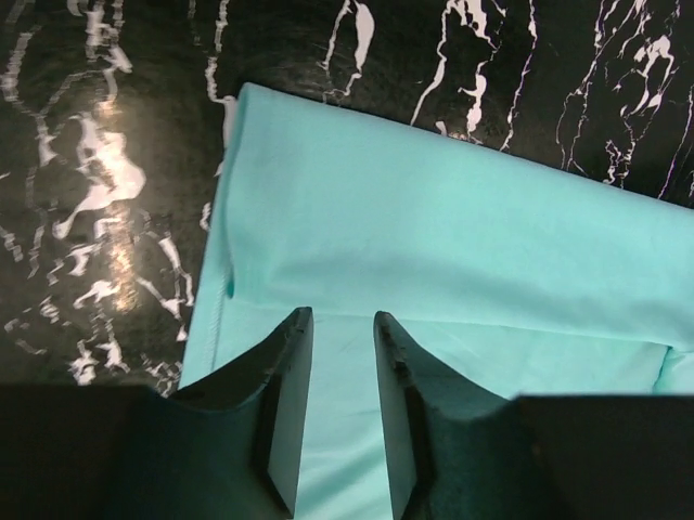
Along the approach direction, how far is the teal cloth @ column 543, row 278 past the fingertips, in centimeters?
10.1 cm
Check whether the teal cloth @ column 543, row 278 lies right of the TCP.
yes
